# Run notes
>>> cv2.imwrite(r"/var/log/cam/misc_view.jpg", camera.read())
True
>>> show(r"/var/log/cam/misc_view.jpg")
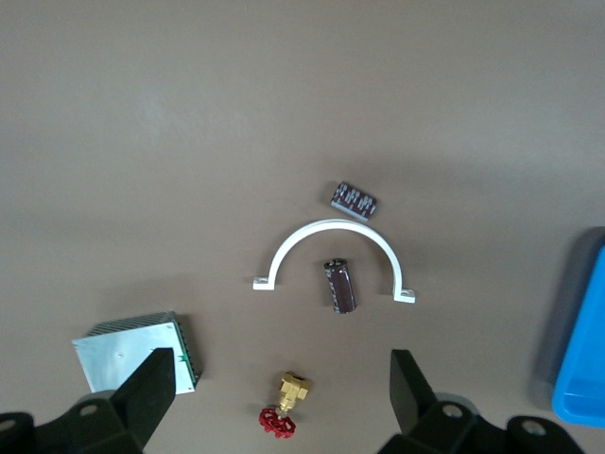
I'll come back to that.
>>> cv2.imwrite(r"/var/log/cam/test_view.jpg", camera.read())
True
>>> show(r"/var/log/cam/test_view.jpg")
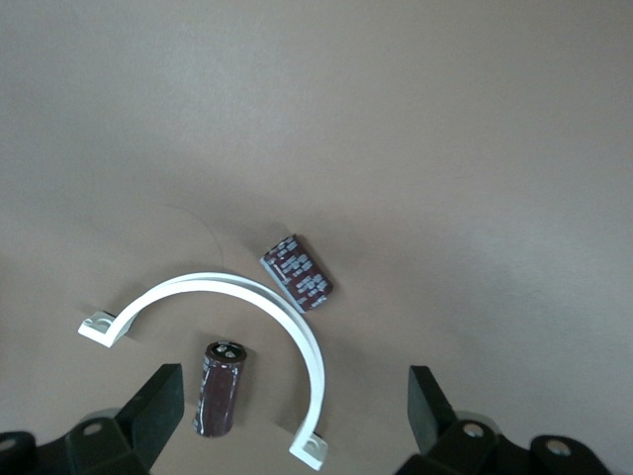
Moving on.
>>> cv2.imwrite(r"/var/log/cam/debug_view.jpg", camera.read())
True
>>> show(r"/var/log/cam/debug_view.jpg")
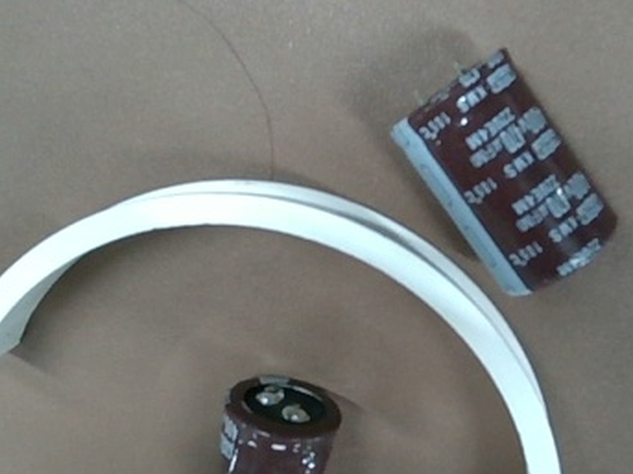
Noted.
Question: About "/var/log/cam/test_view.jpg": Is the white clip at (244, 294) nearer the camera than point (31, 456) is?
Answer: No

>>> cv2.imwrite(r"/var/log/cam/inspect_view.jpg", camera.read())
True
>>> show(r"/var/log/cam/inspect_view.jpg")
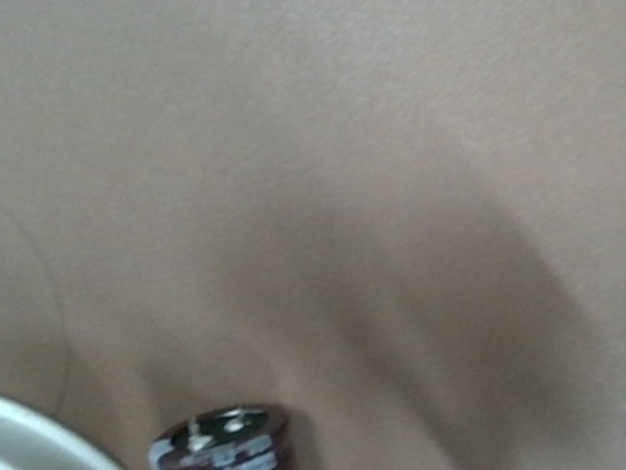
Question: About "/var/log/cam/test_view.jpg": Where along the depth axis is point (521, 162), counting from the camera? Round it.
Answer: 10 in

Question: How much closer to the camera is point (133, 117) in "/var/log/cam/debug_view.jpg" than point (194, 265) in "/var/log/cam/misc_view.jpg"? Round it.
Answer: 11 in

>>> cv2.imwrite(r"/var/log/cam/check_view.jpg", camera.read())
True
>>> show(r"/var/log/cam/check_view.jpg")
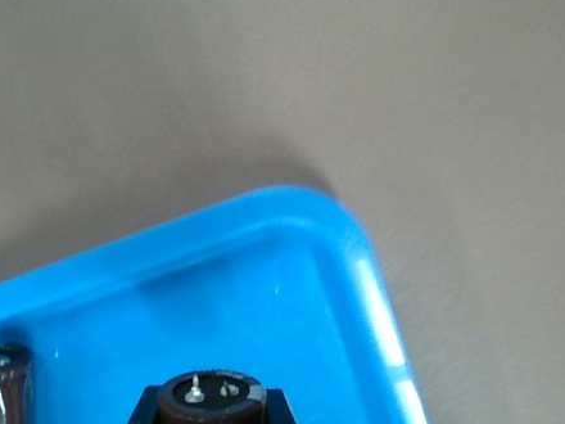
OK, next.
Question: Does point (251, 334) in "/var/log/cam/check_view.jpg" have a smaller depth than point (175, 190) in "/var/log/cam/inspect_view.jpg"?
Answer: No

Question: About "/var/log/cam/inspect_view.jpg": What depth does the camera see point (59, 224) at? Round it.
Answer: 7 in

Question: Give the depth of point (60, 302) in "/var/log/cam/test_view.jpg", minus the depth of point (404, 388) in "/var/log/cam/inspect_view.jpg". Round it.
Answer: 5 in

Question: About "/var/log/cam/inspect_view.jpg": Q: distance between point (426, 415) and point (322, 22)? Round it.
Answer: 3 in

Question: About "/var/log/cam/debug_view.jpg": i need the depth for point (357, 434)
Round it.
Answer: 8 in

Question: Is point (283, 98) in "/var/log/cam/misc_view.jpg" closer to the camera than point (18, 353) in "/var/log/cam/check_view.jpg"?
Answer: No

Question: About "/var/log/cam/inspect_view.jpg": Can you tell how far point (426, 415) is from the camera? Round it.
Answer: 6 in

